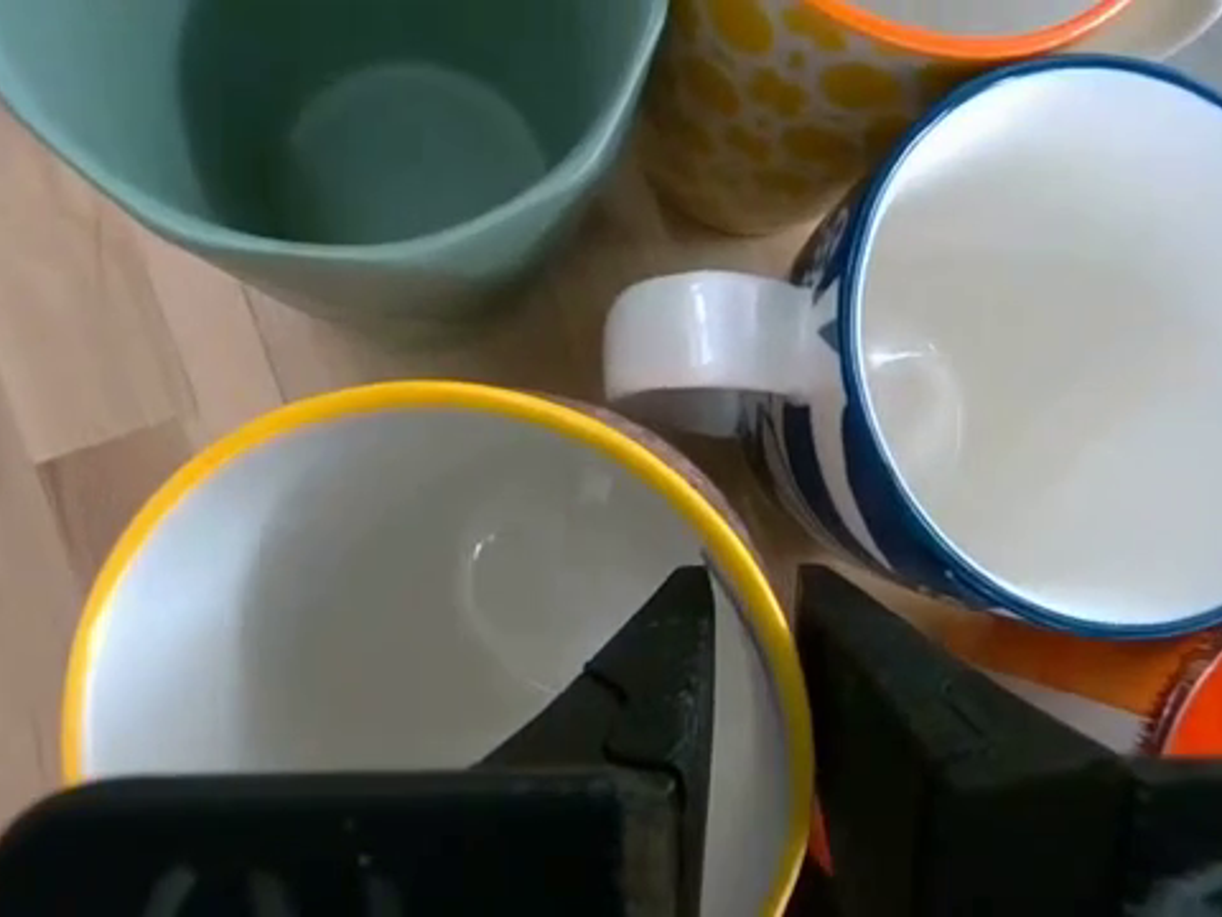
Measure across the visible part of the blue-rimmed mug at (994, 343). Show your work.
True size ≈ 7.4 cm
Endpoints: (886, 163), (1169, 633)
Apparent size = √((1169 - 886)² + (633 - 163)²) = 549 px
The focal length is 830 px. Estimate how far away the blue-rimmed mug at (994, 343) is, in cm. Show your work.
Distance from the camera = focal length × true size / apparent size = 830 × 7.4 / 549 = 11.2 cm
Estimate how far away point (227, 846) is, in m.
0.04
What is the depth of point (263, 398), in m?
0.23
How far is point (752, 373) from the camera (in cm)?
11.6
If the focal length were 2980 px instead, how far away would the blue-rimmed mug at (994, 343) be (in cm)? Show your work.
Distance from the camera = focal length × true size / apparent size = 2980 × 7.4 / 549 = 40.2 cm
